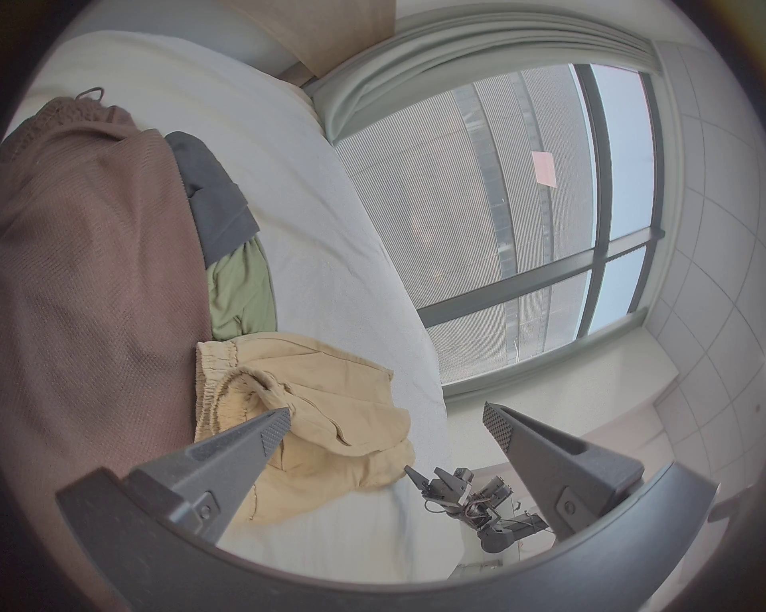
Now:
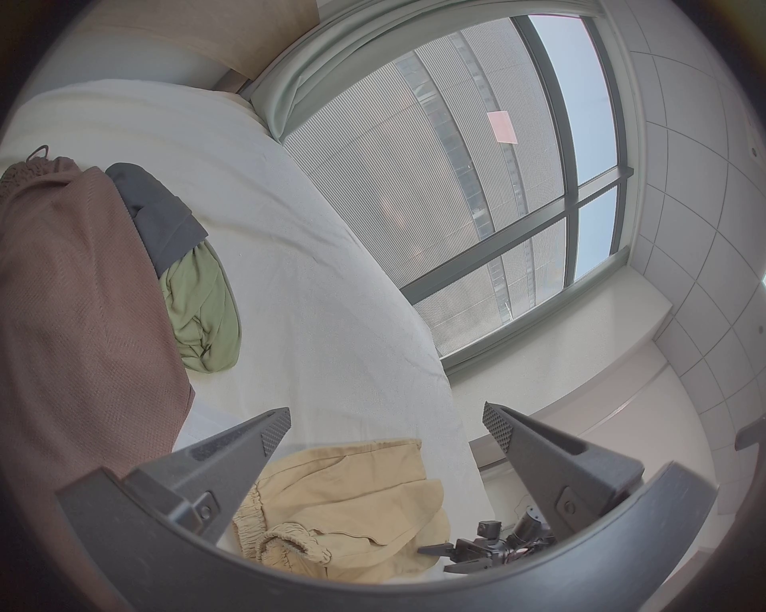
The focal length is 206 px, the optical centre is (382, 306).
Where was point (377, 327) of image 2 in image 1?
[392, 346]
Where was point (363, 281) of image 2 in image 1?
[386, 297]
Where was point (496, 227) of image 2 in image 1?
[519, 266]
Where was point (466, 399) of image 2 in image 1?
[459, 432]
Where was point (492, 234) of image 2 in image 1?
[515, 275]
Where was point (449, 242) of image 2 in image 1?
[471, 273]
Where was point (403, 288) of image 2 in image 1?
[420, 310]
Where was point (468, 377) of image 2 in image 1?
[465, 409]
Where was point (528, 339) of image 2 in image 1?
[530, 381]
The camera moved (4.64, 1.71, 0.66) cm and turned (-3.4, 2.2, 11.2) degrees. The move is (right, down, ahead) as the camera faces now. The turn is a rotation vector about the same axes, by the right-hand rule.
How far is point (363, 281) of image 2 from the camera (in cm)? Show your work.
Match in image 1: (386, 297)
Lens distortion: small
Without the rotation = (386, 297) rotated by (3.4, -2.2, -11.2) degrees = (375, 285)
Parallax in x = 375 - 363 = 12 px
Pixels from centre = 375 - 382 = -7 px
Depth = (focal length × move right - pixels from centre × move ahead) / parallax = (206 × 4.64 - (-7) × 0.66) / 12 = (955.84 - (-4.62)) / 12 = 960.46 / 12 = 80.0 cm
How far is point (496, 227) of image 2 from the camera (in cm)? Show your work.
Match in image 1: (519, 266)
Lens distortion: too large to triangulate
Depth by eye ≈ 136.2 cm
